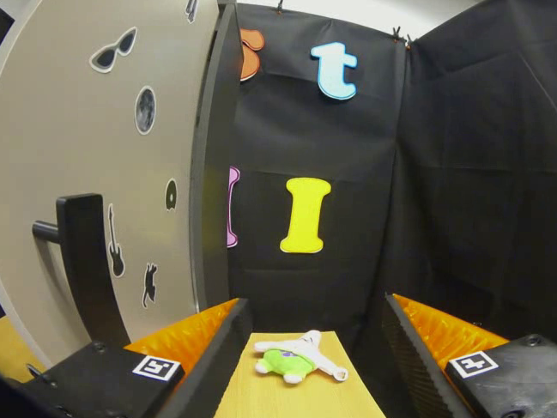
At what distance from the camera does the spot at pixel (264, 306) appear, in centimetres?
50.1cm.

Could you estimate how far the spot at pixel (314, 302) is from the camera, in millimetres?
519mm.

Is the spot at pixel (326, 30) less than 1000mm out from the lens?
Yes.

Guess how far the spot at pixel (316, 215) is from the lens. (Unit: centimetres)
48.8cm.

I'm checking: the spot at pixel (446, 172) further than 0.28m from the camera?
Yes.

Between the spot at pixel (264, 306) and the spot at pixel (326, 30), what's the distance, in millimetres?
633mm.

